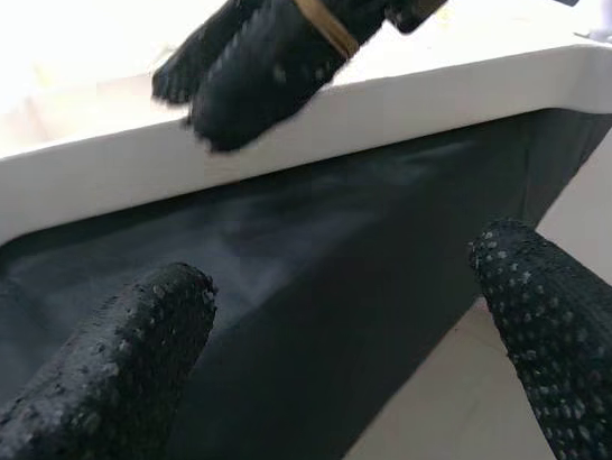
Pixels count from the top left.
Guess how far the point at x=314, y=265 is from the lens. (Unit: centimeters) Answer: around 17.0 cm
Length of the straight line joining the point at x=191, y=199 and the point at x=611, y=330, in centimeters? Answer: around 16.2 cm
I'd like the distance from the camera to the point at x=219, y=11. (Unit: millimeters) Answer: around 195 mm
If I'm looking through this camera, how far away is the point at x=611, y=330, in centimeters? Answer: around 6.3 cm
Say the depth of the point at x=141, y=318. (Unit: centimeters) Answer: around 7.3 cm
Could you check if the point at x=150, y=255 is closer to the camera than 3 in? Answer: no
